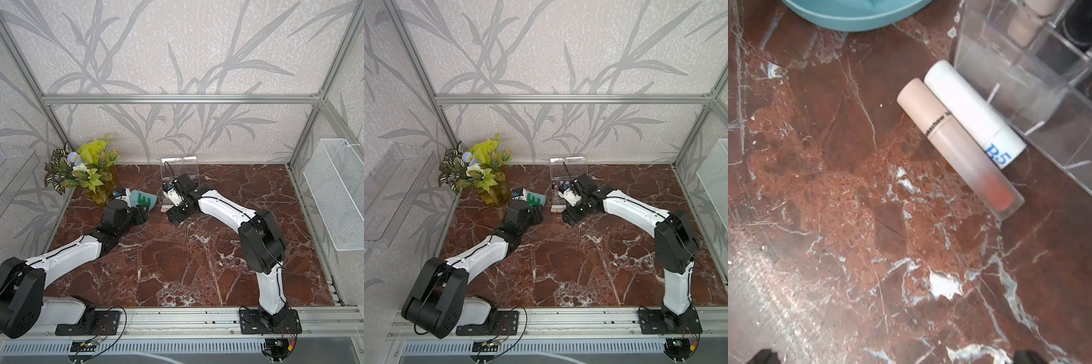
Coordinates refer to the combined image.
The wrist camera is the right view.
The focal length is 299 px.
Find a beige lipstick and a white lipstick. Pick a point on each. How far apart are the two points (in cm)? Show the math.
Beige lipstick: at (959, 145), depth ~ 16.9 cm
White lipstick: at (973, 113), depth ~ 17.0 cm
Gap across the image ~ 1.9 cm
Depth gap = 17.0 - 16.9 = 0.1 cm
Total distance = sqrt(gap across the image**2 + depth gap**2) = sqrt(1.9**2 + 0.1**2) = 1.9 cm
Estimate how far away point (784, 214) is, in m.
0.198
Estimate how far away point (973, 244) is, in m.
0.184
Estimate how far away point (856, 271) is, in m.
0.191
